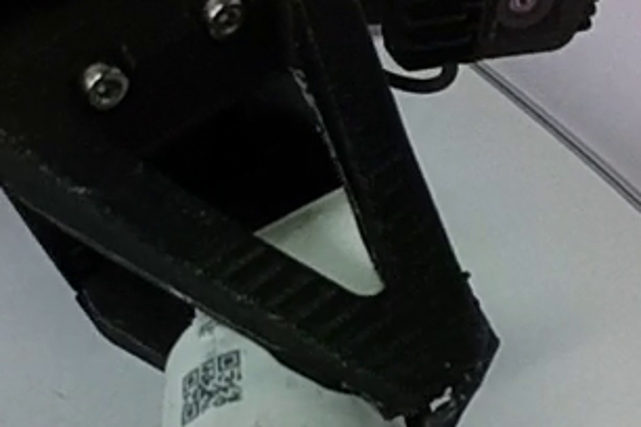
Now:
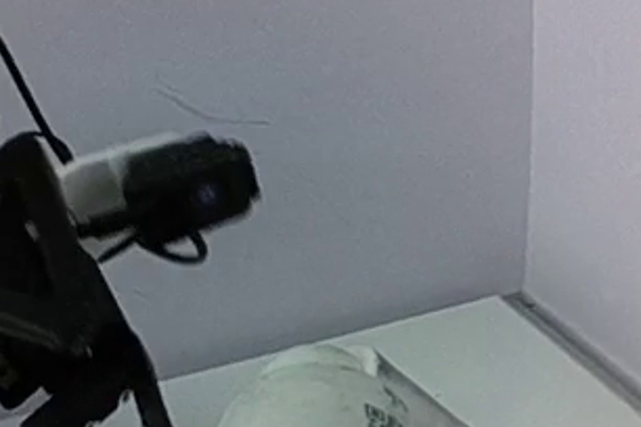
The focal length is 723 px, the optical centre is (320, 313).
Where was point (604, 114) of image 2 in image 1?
out of view
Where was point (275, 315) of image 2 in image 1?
hidden
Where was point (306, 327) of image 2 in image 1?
hidden
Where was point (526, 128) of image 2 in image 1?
out of view
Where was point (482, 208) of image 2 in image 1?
out of view
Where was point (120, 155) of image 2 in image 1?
moved
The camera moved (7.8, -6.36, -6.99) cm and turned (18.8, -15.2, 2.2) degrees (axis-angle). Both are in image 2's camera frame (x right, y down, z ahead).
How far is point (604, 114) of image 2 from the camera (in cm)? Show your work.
In image 1: out of view, so can't triangulate
Depth ~ 68.4 cm
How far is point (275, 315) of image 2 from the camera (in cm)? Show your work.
In image 1: hidden, so can't triangulate
Depth ~ 80.8 cm
